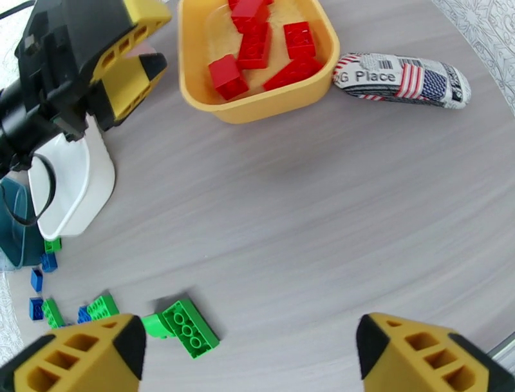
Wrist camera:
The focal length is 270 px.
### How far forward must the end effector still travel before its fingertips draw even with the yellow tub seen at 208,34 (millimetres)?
339 millimetres ahead.

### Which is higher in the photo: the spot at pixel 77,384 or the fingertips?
The fingertips are higher in the photo.

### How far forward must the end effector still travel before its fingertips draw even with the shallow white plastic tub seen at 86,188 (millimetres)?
197 millimetres ahead.

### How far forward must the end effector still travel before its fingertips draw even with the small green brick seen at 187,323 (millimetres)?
113 millimetres ahead.

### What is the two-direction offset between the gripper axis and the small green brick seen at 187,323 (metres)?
To line the gripper up with the small green brick seen at 187,323 in its own frame, it should move 0.077 metres left and 0.152 metres down.

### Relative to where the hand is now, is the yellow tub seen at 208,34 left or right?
Left for the yellow tub seen at 208,34.

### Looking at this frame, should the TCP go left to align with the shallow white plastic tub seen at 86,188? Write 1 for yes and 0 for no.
1

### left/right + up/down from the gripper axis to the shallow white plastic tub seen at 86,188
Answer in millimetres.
Aligning the claw with the shallow white plastic tub seen at 86,188 in the tool frame takes 208 millimetres left and 33 millimetres down.

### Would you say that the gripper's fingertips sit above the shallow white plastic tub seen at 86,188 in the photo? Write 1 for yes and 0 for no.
0.

